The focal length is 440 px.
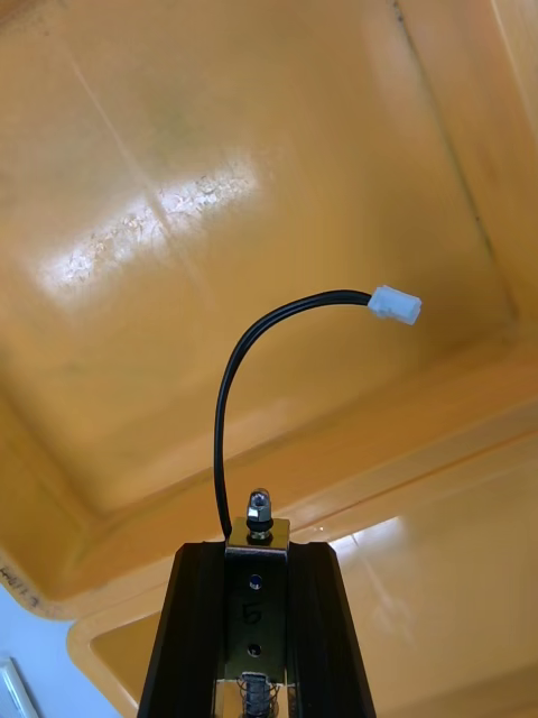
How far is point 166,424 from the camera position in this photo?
282 mm

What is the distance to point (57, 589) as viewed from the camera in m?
0.26

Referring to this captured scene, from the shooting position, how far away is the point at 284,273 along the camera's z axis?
251 mm

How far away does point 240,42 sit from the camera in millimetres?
217

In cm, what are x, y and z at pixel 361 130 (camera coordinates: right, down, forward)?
(5.4, -11.3, 22.7)

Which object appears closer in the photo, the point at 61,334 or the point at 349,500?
the point at 349,500

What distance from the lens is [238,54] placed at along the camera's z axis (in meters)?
0.22

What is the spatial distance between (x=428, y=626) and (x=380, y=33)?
38.6cm

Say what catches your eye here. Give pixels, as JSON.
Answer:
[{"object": "black cable", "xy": [230, 380]}, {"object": "white plug", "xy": [395, 304]}]

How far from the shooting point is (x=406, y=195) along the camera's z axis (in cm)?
23.6

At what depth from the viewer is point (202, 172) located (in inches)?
9.30

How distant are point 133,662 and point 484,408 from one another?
26.9 centimetres

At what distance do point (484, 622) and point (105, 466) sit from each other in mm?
299

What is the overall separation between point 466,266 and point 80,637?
30.9 centimetres

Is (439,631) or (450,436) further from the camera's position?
(439,631)

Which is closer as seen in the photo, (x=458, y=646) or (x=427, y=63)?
(x=427, y=63)

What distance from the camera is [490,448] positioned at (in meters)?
0.21

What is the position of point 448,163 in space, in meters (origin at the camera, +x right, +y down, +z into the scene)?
(0.100, -0.097, 0.230)
